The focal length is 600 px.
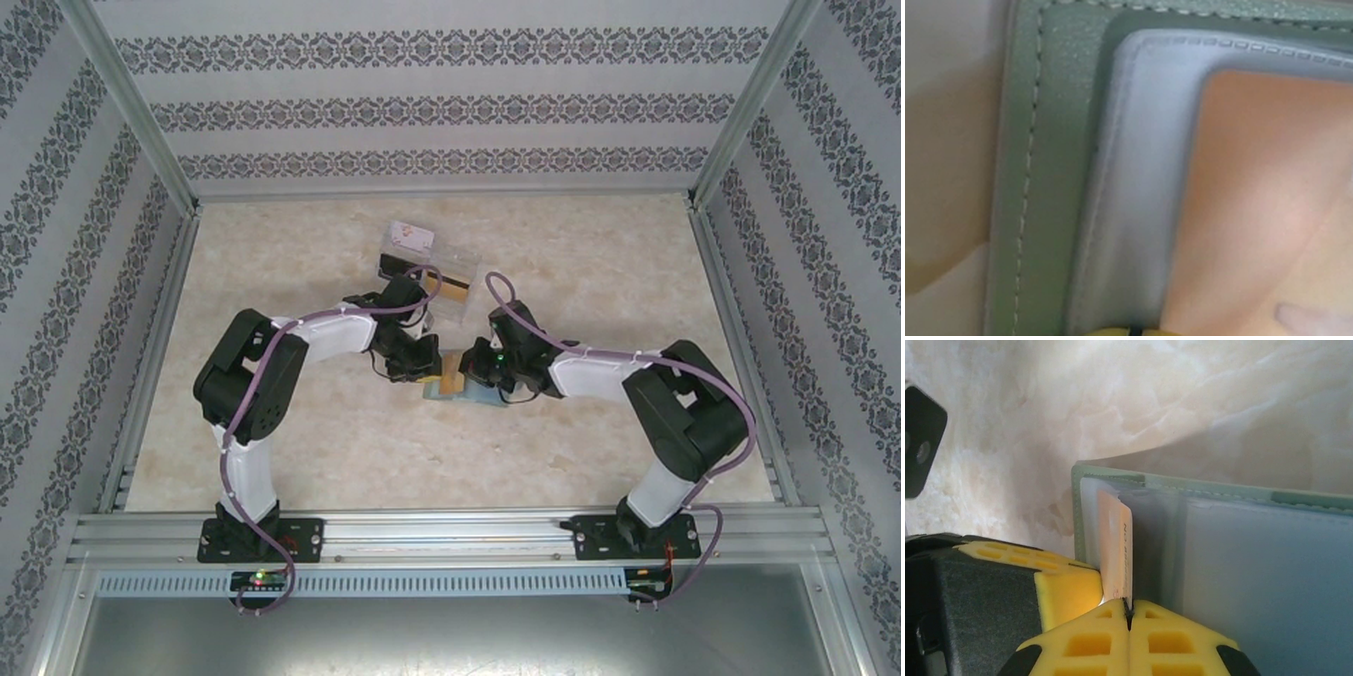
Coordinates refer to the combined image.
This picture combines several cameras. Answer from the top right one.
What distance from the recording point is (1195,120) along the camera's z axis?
7.6 cm

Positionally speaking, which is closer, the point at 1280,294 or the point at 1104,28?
the point at 1104,28

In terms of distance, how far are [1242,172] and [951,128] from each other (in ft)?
0.124

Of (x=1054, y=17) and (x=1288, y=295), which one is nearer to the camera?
(x=1054, y=17)

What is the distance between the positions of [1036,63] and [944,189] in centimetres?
1.9

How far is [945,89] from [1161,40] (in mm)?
25

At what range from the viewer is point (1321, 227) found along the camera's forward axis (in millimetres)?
86

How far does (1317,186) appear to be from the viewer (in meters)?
0.082

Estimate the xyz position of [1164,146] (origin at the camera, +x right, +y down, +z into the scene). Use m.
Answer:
(0.004, -0.003, 0.076)

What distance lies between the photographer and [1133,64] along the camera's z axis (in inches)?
2.75

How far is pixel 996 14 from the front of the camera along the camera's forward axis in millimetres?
65

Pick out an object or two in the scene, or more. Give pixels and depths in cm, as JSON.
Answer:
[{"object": "gold-orange credit card", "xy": [1336, 215], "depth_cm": 8.5}, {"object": "pale grey-green card holder", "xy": [1041, 169], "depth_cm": 7.4}]

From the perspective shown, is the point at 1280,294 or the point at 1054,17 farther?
the point at 1280,294

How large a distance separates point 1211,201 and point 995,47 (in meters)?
0.035

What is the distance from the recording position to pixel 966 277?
0.078m

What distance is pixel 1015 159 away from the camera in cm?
7.2

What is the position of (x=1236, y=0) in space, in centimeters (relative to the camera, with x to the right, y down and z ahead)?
(1.3, -2.0, 7.2)

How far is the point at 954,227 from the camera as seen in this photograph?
7.4 cm
